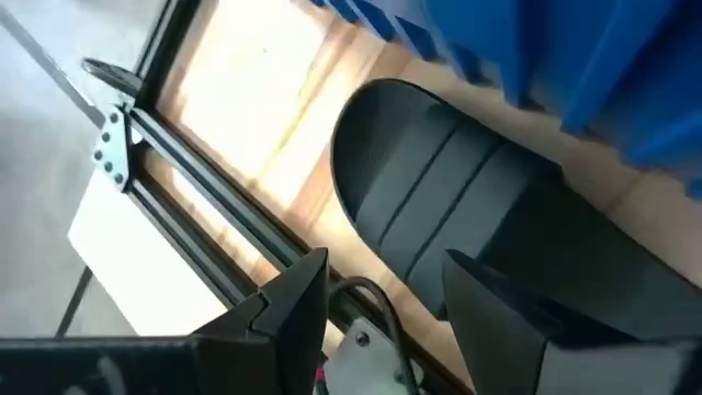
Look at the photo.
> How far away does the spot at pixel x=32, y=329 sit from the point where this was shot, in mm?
2254
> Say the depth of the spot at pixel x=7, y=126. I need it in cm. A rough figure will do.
222
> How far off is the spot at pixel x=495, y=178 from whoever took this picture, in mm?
156
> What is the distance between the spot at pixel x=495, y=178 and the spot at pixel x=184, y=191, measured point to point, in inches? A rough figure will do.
10
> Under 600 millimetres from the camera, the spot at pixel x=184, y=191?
Yes.
